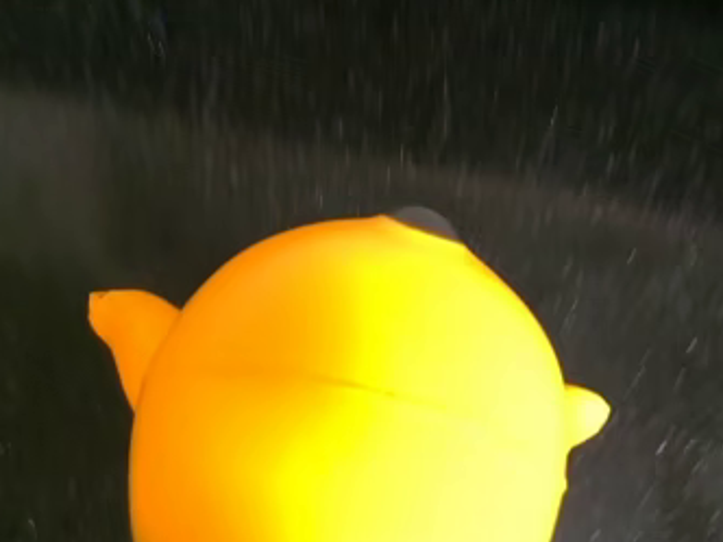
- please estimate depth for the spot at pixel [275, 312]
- 0.075 meters
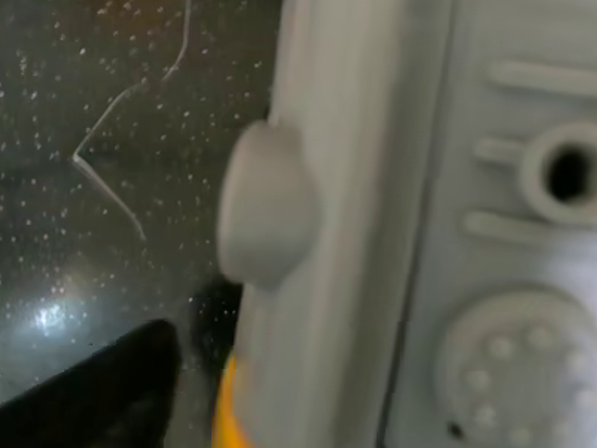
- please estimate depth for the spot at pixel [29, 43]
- 0.108 meters
